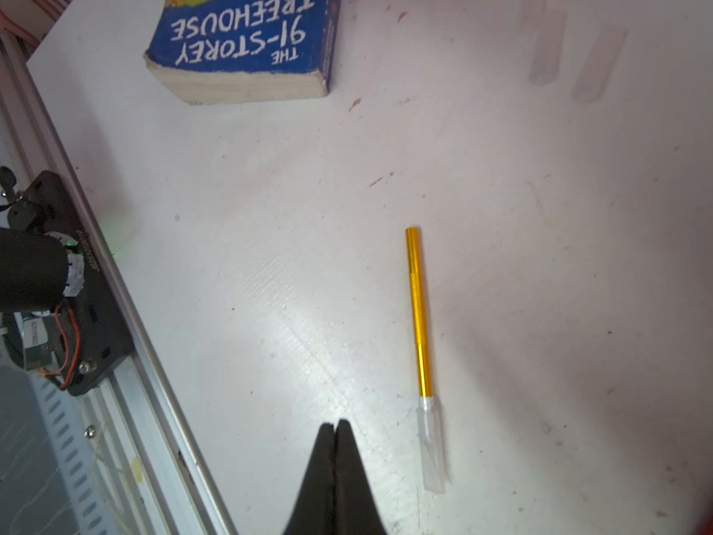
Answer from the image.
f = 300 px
Please report the distance between the lens and the surface at [234, 104].
1: 1.0 inches 2: 9.4 inches 3: 2.1 inches 4: 4.4 inches
2

Depth-wise, which is further back, the surface at [156, 220] or the surface at [194, 507]?
1: the surface at [194, 507] 2: the surface at [156, 220]
2

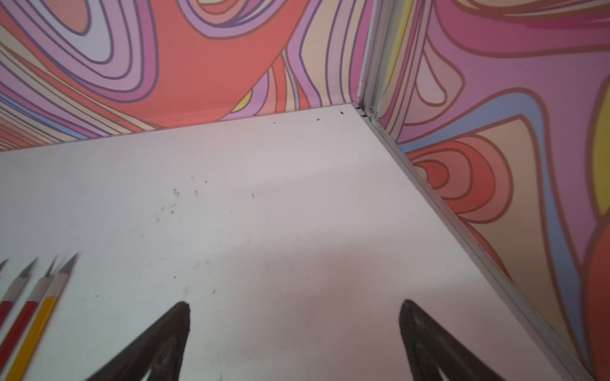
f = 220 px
Please report the distance between the lens and the surface at [446, 194].
1: 23.6 inches 2: 11.6 inches
2

Depth-wise, which is further back, the surface at [296, 163] or the surface at [233, 364]?
1: the surface at [296, 163] 2: the surface at [233, 364]
1

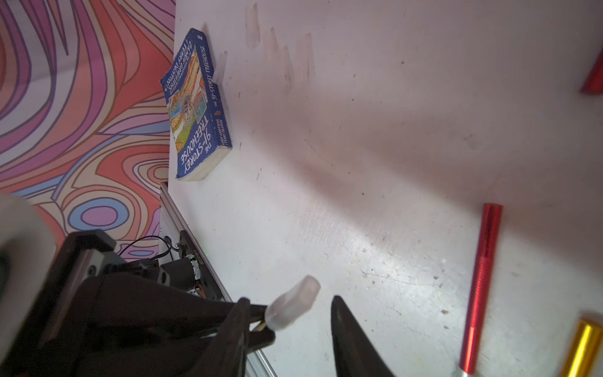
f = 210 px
Please report the distance between the lens and the surface at [66, 105].
1: 25.2 inches 2: 17.7 inches 3: 12.4 inches
2

Depth-wise, which is further back, the surface at [75, 214] or the surface at [317, 40]?
1: the surface at [317, 40] 2: the surface at [75, 214]
2

